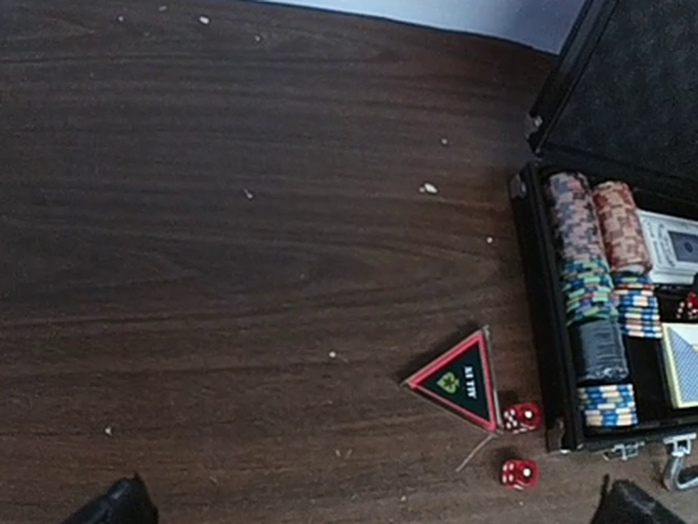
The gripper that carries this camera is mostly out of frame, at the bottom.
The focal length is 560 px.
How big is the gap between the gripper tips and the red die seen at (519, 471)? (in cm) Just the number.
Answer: 24.3
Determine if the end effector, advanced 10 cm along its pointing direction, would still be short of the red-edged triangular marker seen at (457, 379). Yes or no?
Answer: Yes
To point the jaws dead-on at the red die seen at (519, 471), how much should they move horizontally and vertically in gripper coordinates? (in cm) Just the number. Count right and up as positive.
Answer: (8.5, -16.7)
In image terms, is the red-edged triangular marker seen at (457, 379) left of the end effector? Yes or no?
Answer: No
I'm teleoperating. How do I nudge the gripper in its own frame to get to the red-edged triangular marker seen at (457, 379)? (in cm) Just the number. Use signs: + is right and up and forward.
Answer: (5.0, -13.0, 19.8)
